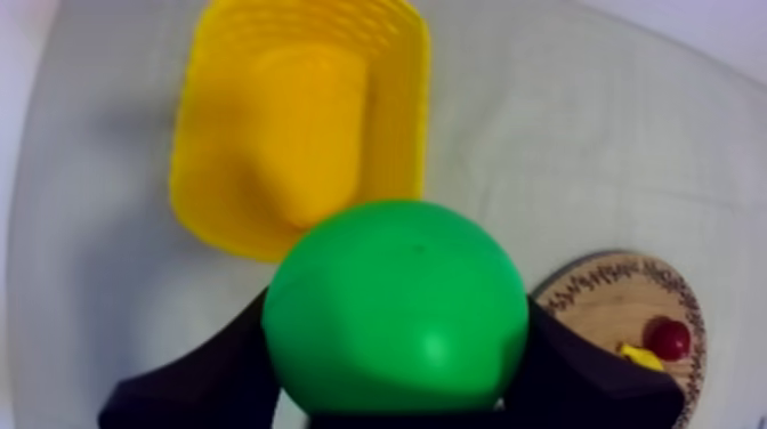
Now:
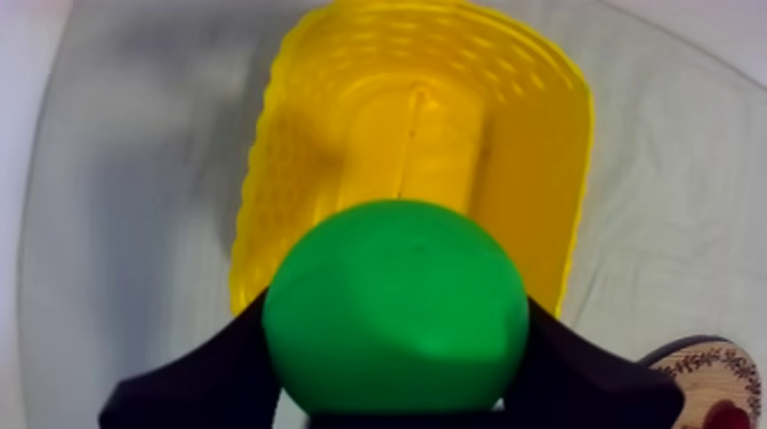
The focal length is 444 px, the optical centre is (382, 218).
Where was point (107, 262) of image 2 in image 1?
[81, 224]
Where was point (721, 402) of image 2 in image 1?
[656, 318]
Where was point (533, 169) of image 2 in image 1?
[399, 95]
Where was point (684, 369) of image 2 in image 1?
[601, 280]
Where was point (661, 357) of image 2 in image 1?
[573, 270]
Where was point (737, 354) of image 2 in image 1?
[659, 267]
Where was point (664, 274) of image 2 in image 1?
[560, 192]
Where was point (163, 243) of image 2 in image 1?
[126, 201]
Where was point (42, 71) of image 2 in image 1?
[29, 79]
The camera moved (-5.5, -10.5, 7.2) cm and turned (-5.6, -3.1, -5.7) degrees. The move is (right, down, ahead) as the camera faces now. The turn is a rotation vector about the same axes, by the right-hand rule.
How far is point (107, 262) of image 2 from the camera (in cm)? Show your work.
Same point in image 1: (81, 224)
Lens distortion: too large to triangulate
Estimated depth ≈ 34.1 cm
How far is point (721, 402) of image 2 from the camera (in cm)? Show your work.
Same point in image 1: (656, 318)
Lens distortion: too large to triangulate
Estimated depth ≈ 36.9 cm
